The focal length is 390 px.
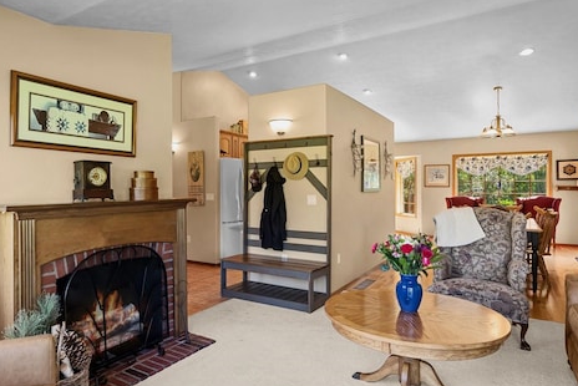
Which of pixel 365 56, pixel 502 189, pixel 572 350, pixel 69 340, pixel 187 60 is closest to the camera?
pixel 69 340

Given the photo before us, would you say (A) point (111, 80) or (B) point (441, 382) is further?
(A) point (111, 80)

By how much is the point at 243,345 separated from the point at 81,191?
169 centimetres

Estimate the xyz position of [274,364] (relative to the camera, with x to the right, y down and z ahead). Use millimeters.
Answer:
(-107, 1206, 2693)

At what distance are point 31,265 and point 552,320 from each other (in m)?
4.36

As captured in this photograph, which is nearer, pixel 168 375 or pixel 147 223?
pixel 168 375

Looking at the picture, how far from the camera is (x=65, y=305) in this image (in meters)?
2.36

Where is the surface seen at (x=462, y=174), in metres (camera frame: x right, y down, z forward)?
(4.24, -0.43, 10.09)

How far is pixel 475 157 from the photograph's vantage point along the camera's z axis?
9960 millimetres

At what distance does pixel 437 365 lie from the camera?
2.79 metres

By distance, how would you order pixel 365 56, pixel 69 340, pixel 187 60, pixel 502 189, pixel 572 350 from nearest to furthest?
pixel 69 340 → pixel 572 350 → pixel 187 60 → pixel 365 56 → pixel 502 189

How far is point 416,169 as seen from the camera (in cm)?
1065

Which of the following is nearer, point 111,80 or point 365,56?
point 111,80

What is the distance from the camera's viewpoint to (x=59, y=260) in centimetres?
232

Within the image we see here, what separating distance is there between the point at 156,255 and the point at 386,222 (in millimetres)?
4703

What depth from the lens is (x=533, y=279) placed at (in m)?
4.90

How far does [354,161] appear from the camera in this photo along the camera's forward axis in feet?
17.3

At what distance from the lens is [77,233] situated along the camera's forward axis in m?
2.40

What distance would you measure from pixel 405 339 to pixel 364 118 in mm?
4098

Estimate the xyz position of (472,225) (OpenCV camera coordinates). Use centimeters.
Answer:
(170, 32, 382)

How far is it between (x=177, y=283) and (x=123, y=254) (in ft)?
1.84

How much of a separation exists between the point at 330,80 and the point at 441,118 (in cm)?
316

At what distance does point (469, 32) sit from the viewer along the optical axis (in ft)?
16.4
